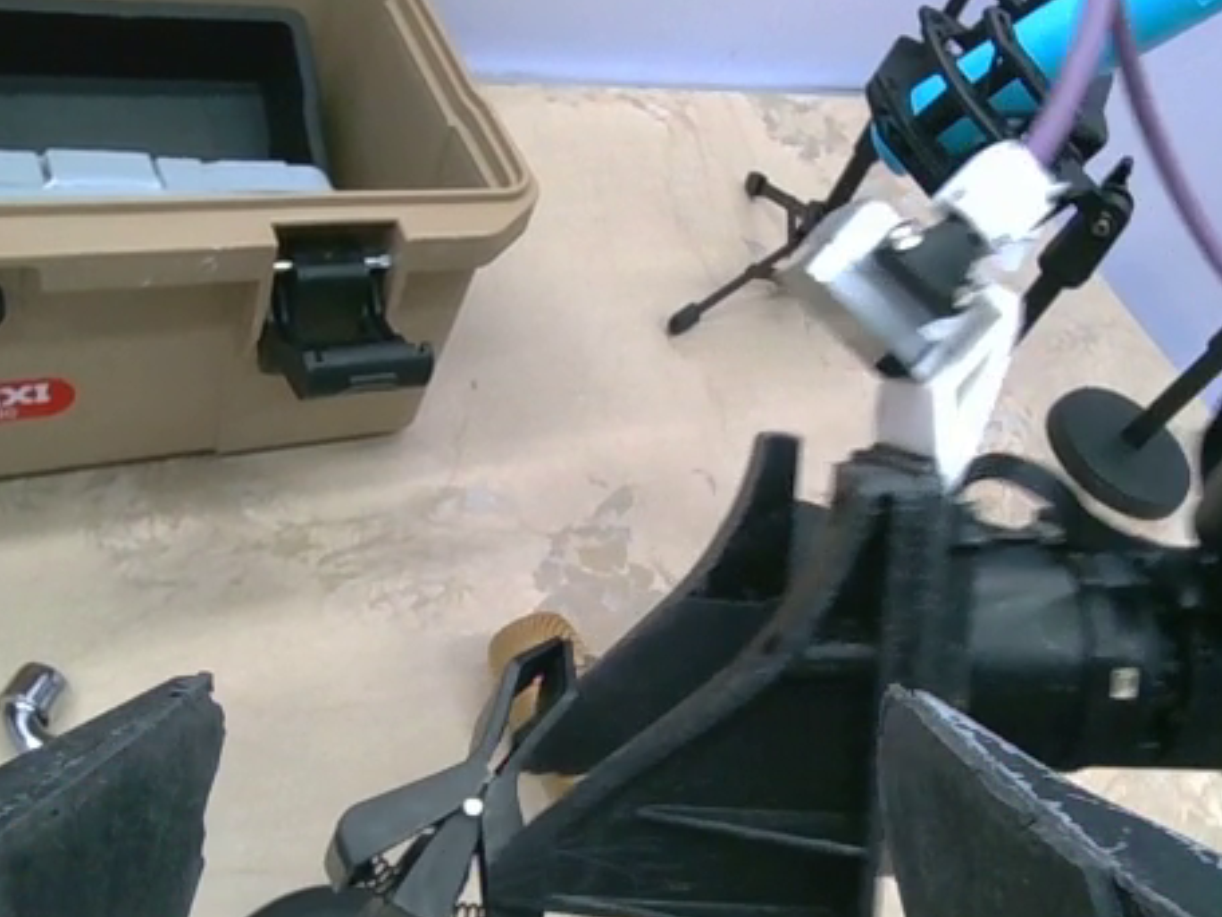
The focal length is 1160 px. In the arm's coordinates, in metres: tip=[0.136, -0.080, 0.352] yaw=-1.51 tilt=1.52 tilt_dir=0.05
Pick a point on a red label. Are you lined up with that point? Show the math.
Red label: pixel (6, 400)
Where the gripper would land, going straight down: below the picture
Error right in the picture ≈ -0.163 m
Error up in the picture ≈ 0.257 m
Picture right, in the arm's axes = (cos(yaw), sin(yaw)) = (cos(-1.51), sin(-1.51)) = (0.061, -0.998)
Picture up, in the arm's axes = (-sin(yaw), cos(yaw)) = (0.998, 0.061)
Move = error right * picture right + error up * picture up = -0.163 * (0.061, -0.998) + 0.257 * (0.998, 0.061) = (0.247, 0.178) m
Target = tip + move = (0.136, -0.080) + (0.247, 0.178) = (0.383, 0.098) m
Length of the move = sqrt(0.247^2 + 0.178^2) = 0.304 m
Lined up (within 0.02 m)? 0.304 >= 0.02, so no
